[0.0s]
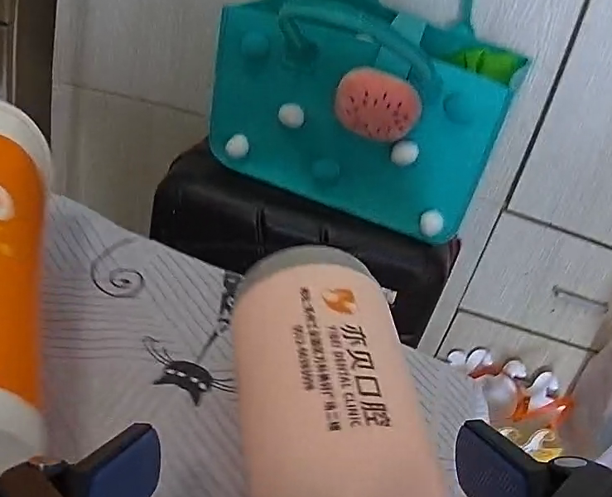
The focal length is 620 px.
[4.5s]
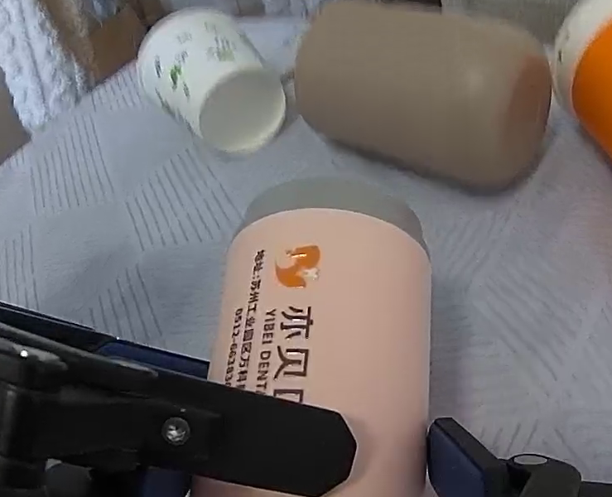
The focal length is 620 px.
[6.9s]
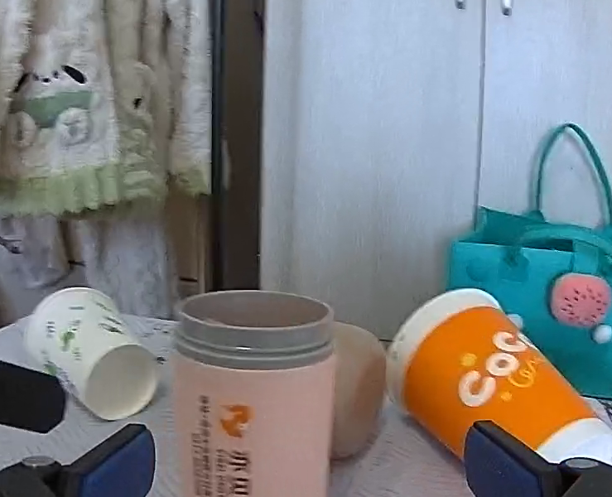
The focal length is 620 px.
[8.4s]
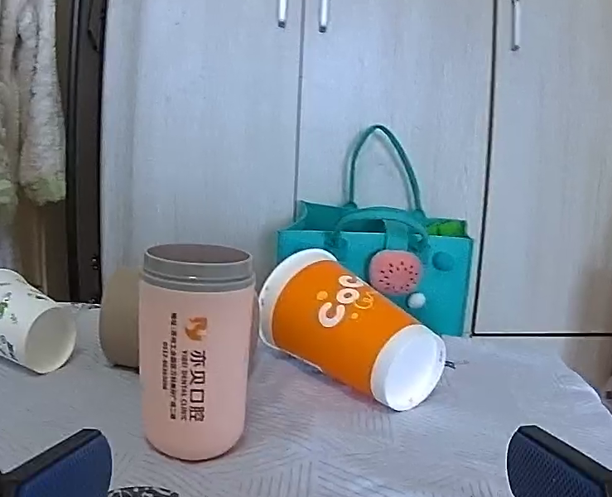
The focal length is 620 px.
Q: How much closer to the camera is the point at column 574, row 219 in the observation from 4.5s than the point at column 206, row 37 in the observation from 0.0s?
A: 548 mm
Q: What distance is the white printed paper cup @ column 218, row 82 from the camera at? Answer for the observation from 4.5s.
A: about 310 mm
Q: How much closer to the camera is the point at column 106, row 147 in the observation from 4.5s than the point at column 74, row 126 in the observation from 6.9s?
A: 367 mm
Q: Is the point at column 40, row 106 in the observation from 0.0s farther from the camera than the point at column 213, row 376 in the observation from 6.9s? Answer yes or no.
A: yes
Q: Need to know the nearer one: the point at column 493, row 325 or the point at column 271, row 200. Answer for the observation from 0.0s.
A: the point at column 271, row 200
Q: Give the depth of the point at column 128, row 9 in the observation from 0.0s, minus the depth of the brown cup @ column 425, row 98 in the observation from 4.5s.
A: 540 mm
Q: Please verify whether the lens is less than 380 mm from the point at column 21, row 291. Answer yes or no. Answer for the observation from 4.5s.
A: yes
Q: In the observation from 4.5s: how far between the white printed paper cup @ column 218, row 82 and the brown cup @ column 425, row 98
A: about 113 mm
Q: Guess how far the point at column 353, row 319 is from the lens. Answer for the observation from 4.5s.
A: about 126 mm
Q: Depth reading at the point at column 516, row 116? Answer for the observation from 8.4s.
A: about 1085 mm
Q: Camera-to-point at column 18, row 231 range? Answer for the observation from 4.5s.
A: about 336 mm
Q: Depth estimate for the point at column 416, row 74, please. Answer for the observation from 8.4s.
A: about 1063 mm
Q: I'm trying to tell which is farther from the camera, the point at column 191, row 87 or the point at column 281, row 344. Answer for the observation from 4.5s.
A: the point at column 191, row 87
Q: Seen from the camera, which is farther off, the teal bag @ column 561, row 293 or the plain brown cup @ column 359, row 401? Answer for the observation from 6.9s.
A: the teal bag
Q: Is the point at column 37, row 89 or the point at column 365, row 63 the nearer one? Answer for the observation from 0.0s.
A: the point at column 365, row 63
